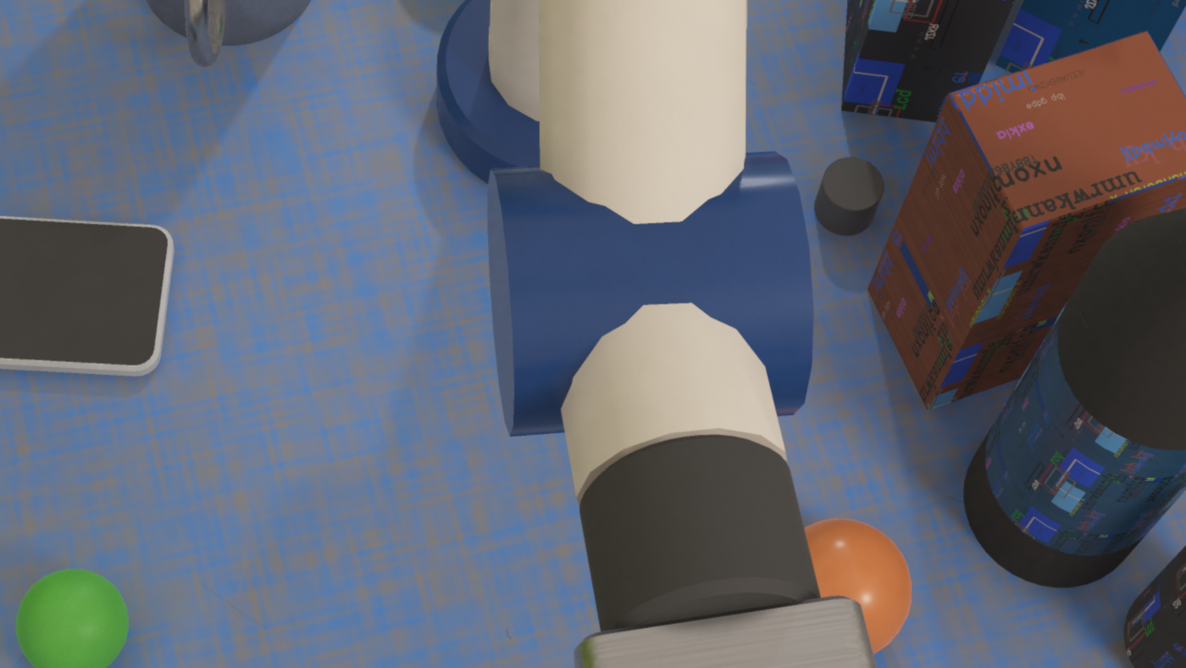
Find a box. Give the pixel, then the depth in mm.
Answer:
[1024,208], 789 mm

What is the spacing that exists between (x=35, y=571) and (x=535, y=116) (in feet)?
0.931

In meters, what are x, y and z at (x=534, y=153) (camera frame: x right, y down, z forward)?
(-0.025, -0.078, 0.934)

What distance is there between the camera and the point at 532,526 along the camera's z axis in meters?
0.897

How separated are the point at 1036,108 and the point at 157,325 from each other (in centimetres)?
37.5

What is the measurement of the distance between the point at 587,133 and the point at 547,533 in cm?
29.5

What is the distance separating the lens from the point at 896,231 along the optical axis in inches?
35.49

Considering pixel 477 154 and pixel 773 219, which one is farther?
pixel 477 154

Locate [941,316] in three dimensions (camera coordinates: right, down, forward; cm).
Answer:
(14.2, -0.7, 88.4)

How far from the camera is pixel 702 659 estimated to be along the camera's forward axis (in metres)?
0.584

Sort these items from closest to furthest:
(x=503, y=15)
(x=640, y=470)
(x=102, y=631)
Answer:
(x=640, y=470)
(x=102, y=631)
(x=503, y=15)

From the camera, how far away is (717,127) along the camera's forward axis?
25.25 inches

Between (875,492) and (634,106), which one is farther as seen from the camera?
(875,492)

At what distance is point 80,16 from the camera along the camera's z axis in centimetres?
98.8

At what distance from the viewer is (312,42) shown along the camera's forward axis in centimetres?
99.1

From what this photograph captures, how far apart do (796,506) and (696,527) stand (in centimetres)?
4.0

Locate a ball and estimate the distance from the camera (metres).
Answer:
(72,620), 0.822 metres

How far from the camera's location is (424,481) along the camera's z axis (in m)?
0.902

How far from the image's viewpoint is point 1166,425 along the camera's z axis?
2.459 feet
